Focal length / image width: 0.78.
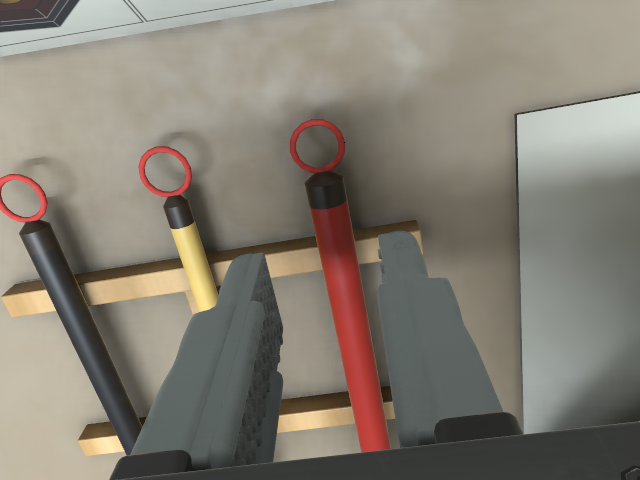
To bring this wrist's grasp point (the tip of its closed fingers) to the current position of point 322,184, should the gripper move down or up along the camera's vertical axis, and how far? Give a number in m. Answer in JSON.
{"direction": "up", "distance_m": 0.034}

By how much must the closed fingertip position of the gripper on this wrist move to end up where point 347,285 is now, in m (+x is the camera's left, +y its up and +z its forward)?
(-0.009, -0.005, 0.050)

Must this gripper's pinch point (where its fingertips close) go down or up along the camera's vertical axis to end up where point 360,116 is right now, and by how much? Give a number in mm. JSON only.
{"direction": "up", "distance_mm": 62}

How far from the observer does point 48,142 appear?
20.8cm

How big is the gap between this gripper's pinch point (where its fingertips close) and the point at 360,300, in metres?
0.059

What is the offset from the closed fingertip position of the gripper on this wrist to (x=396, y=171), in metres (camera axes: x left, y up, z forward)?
(-0.029, 0.042, 0.057)

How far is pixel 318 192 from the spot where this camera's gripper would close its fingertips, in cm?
4.6

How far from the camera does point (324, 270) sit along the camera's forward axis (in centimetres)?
20.4

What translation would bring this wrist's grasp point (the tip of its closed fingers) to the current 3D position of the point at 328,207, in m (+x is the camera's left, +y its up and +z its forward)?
(-0.001, 0.025, 0.036)

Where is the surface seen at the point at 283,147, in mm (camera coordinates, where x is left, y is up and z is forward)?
(15, 38, 207)

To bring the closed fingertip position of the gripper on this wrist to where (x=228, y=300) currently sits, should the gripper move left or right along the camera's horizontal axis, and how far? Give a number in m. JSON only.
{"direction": "left", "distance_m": 0.025}

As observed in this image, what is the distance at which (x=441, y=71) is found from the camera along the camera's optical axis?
192mm

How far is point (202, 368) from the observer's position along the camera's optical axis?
0.101 m

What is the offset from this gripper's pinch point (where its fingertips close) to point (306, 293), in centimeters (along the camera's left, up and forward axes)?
(0.9, -1.2, 8.3)

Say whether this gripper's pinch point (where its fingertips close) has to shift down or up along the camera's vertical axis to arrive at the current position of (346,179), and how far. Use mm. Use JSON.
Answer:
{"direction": "up", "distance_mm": 39}

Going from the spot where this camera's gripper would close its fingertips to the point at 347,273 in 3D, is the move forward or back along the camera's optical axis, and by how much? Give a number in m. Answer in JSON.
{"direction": "forward", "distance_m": 0.048}

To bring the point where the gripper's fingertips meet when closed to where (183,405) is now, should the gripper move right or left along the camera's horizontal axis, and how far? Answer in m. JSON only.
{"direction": "left", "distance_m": 0.028}

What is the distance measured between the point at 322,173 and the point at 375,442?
0.134m
